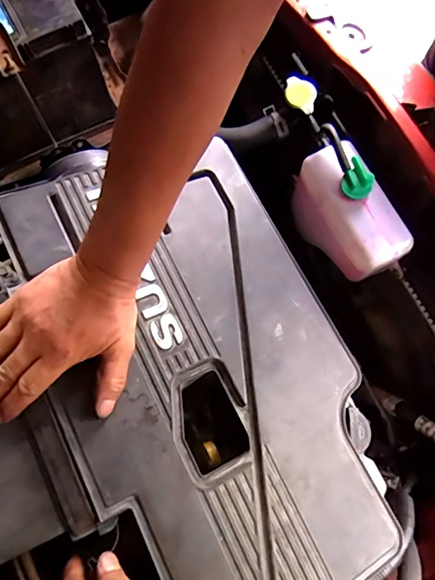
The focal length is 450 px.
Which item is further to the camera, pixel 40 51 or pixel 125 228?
pixel 40 51

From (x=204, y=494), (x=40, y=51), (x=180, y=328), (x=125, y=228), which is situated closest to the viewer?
(x=125, y=228)

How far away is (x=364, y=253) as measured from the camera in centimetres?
58.9

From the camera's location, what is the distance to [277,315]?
18.57 inches

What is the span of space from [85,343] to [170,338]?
0.088m

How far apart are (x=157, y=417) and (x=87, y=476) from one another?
0.248 ft

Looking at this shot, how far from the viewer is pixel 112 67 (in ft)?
2.527

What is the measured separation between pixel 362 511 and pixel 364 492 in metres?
0.017

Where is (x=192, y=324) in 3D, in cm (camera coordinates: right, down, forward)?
(-2.5, 3.4, 44.7)

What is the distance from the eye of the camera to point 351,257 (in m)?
0.611

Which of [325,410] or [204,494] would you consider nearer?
[204,494]

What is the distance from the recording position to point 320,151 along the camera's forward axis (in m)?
0.618

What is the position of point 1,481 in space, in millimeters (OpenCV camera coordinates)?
(-183, 163, 383)

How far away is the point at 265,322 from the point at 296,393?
0.254ft

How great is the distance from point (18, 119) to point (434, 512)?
0.770 metres

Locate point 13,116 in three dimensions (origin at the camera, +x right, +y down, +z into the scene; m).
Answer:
(-0.287, -0.245, 0.636)

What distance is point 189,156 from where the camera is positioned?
0.334 m

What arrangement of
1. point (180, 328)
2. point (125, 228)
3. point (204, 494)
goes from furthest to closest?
point (180, 328) → point (204, 494) → point (125, 228)

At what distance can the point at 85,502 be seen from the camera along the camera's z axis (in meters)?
0.377

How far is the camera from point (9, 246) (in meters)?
0.434

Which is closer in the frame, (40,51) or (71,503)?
(71,503)

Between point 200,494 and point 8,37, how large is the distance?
22.72 inches

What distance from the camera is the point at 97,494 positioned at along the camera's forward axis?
37.9 cm
